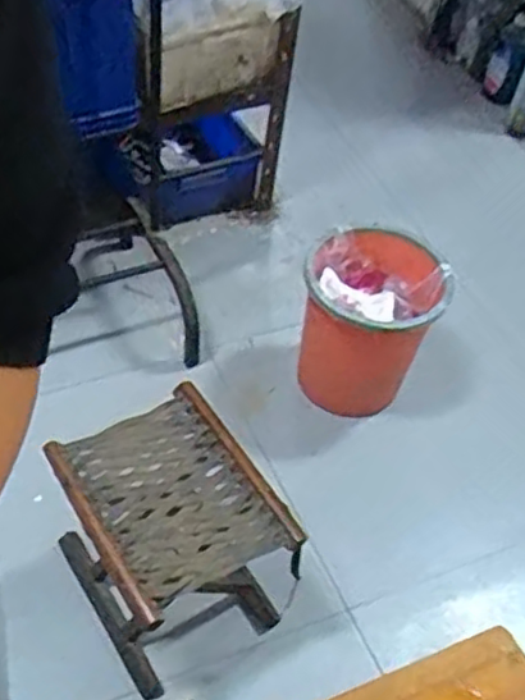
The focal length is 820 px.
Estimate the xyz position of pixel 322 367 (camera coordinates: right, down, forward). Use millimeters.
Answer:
(111, 39, 1566)

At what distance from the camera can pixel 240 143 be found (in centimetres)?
181.3

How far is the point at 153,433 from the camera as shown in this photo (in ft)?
3.768

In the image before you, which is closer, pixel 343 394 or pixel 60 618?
pixel 60 618

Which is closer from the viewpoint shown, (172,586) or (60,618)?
(172,586)

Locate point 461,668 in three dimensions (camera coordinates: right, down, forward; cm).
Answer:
(11.7, 18.7, 46.5)

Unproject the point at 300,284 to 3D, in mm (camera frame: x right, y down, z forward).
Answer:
(76, -129, 1726)

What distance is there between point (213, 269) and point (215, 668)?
93.9cm

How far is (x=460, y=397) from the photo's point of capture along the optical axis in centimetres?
176.4

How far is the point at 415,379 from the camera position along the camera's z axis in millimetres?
1792

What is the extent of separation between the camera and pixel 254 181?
1806mm

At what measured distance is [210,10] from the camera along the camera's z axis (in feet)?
5.069

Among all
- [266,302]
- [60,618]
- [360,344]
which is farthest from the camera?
[266,302]

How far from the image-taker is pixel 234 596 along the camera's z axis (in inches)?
48.94

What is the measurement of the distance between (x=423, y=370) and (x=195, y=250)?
0.574 meters

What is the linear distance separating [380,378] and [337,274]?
0.204 metres

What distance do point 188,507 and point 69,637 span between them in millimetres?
322

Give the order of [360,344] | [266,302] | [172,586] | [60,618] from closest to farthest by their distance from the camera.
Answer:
1. [172,586]
2. [60,618]
3. [360,344]
4. [266,302]

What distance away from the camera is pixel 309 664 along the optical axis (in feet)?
4.030

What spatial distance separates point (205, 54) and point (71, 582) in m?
0.988

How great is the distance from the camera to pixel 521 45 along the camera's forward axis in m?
2.035

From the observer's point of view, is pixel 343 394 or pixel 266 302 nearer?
pixel 343 394

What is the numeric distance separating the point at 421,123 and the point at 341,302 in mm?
1058
